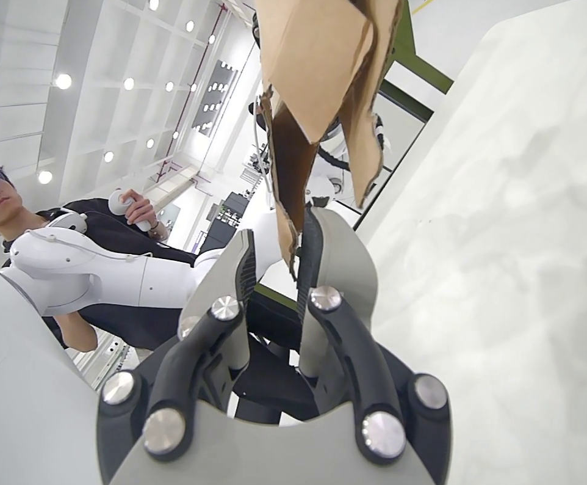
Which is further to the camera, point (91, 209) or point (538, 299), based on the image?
point (91, 209)

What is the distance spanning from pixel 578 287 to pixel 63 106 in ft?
17.709

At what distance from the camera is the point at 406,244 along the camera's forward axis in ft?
1.619

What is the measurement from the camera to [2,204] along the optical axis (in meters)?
0.748

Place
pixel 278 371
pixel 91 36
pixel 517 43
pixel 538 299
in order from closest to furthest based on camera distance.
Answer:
pixel 538 299 < pixel 517 43 < pixel 278 371 < pixel 91 36

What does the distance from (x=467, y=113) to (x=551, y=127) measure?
18.9 cm

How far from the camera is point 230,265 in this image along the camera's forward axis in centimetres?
10.7

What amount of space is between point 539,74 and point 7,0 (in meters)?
4.877

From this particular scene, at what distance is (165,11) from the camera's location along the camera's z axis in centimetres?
481.3

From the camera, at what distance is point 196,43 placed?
5789 millimetres

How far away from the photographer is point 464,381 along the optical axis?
0.292 metres

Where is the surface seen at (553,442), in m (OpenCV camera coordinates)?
(0.185, 0.143, 0.199)

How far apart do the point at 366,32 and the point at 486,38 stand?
64.1 cm

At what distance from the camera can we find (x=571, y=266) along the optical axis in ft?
0.781

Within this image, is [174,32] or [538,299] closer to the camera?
[538,299]

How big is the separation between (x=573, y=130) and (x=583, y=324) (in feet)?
0.654

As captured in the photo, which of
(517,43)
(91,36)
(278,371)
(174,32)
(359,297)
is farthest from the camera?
(174,32)

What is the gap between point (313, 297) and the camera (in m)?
0.088

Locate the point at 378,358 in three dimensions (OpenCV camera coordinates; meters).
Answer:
(0.020, 0.028, 0.072)

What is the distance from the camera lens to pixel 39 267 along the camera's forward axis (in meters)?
0.412

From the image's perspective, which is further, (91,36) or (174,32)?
(174,32)

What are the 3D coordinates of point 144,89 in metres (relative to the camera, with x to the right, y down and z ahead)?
(-2.783, -2.827, 5.108)

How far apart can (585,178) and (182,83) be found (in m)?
7.074
